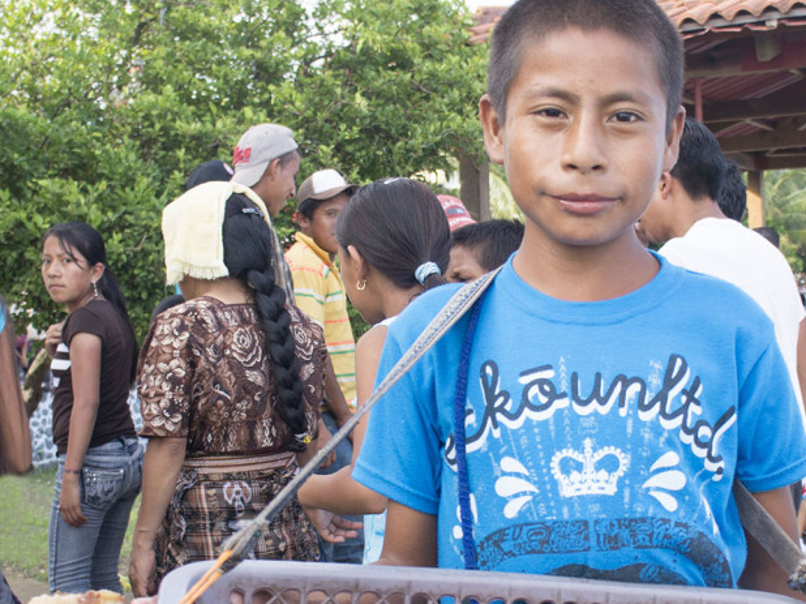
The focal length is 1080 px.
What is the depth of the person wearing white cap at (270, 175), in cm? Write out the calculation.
Endpoints: (271, 123), (271, 217)
Actual size ≈ 36.7 cm
Size in pixels = 217 − 123 = 94 px
Distance from the camera = focal length × actual size ÷ size in pixels = 1080 × 36.7 ÷ 94 = 421.7 cm
